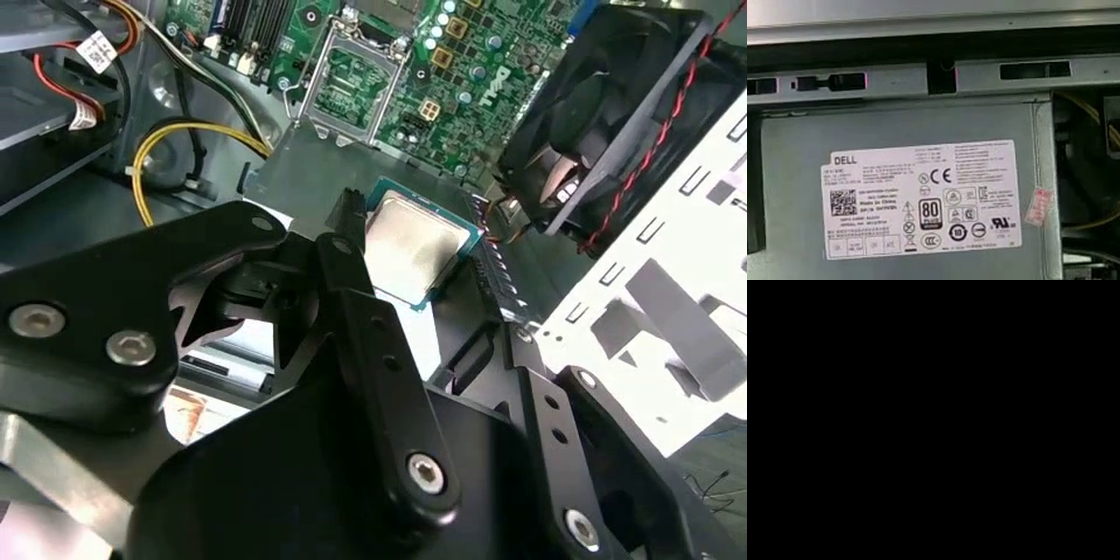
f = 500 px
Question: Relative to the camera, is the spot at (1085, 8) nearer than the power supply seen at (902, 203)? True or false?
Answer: False.

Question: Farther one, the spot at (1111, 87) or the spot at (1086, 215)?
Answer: The spot at (1086, 215).

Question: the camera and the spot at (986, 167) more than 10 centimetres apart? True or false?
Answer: True.

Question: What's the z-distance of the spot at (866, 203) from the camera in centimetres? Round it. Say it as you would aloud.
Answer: Nineteen centimetres.

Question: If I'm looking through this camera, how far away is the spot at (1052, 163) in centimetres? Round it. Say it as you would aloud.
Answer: Twenty centimetres.

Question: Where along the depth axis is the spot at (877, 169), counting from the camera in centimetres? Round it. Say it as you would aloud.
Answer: Twenty centimetres.

